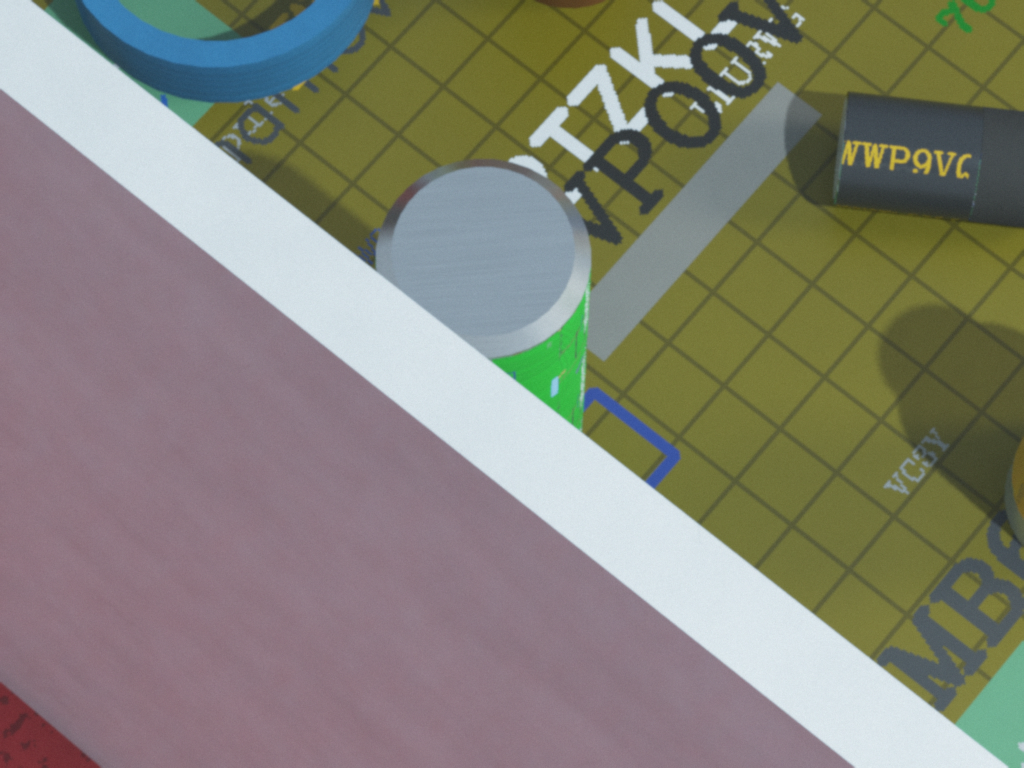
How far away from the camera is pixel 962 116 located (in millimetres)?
941

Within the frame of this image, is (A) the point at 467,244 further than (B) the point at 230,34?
No

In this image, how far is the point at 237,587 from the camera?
1006 mm

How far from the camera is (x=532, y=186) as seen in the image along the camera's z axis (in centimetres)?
82.2

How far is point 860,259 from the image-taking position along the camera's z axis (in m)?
0.960

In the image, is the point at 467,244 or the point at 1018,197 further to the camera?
the point at 1018,197

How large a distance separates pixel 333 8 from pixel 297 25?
0.46 inches

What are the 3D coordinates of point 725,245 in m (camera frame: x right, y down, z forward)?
(0.062, -0.040, 0.961)

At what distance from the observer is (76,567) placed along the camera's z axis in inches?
47.01

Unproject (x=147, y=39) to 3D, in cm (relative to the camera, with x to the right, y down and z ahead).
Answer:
(-10.5, -9.9, 95.8)

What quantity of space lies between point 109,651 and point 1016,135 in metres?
0.502

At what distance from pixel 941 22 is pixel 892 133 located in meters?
0.064

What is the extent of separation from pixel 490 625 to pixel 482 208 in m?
0.102

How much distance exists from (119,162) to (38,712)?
3.089 feet

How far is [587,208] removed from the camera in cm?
96.5

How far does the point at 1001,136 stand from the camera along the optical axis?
937mm

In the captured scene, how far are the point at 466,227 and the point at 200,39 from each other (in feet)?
0.642

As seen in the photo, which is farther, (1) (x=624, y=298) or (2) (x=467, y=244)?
(1) (x=624, y=298)

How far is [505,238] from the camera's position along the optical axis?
81.7 cm

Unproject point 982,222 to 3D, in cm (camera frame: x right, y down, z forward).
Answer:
(13.4, -4.6, 95.1)

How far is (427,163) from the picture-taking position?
97.1 cm
